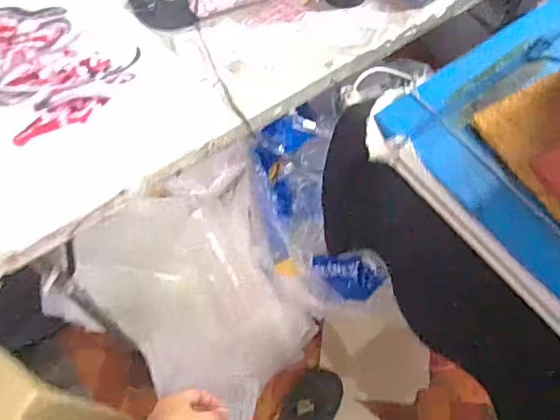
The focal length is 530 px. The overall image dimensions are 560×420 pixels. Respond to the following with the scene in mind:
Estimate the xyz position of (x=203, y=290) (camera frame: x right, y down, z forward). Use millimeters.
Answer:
(-195, 208, 1451)

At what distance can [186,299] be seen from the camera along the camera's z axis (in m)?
1.437

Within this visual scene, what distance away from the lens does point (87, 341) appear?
4.615 ft

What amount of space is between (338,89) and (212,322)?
766 mm

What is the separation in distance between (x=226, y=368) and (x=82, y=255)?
1.534 feet

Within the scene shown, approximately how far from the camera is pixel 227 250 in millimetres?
1490

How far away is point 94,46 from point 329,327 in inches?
34.17

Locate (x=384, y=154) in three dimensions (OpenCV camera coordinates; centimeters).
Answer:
(11.0, -5.9, 54.4)

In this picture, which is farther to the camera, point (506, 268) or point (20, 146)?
point (20, 146)

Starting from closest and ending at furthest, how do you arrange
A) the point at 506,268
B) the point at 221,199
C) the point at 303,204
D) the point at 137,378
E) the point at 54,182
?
the point at 506,268 → the point at 54,182 → the point at 303,204 → the point at 137,378 → the point at 221,199

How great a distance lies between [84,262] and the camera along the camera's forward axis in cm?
141.7

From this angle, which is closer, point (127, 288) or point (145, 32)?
point (145, 32)

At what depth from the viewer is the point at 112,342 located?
4.540 ft

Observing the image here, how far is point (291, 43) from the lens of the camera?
86.3cm

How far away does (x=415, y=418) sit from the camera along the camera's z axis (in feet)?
4.272

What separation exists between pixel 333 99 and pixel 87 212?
42.2 centimetres

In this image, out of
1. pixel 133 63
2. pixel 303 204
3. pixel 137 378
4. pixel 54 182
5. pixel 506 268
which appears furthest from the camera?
pixel 137 378

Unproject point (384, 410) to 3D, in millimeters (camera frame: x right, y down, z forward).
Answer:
(256, 478, 1307)

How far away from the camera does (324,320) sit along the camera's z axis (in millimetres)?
1382

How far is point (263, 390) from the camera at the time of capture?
131.6cm

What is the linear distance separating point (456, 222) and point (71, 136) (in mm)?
561

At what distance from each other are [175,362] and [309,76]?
2.715 feet

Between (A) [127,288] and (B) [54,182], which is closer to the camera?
(B) [54,182]
